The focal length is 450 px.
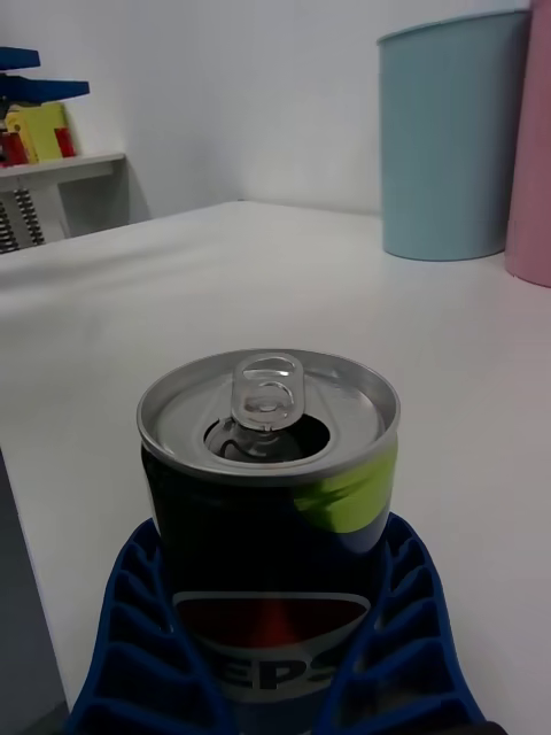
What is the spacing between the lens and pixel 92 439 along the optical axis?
0.277 metres

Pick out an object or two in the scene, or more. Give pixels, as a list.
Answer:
- small dark aluminium can (269, 505)

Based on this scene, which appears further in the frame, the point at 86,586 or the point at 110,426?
the point at 110,426

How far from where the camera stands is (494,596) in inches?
6.37

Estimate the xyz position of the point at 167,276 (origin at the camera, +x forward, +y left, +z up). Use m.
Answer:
(0.572, 0.132, 0.120)

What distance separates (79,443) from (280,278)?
12.13 inches

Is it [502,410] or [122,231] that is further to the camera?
[122,231]

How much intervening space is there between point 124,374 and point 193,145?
100.0 cm

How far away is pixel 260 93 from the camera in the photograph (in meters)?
0.878

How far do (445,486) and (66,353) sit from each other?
1.086ft

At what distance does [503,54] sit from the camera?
400 mm

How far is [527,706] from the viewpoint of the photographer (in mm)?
132

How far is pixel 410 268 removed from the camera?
19.50 inches

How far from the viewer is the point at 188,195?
127.2 cm

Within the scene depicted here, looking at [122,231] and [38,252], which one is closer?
[38,252]

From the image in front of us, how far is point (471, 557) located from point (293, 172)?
0.845 meters

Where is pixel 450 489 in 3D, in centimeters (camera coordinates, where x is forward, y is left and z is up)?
(20.9, -8.4, -5.5)

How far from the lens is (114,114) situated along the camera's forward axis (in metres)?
1.502
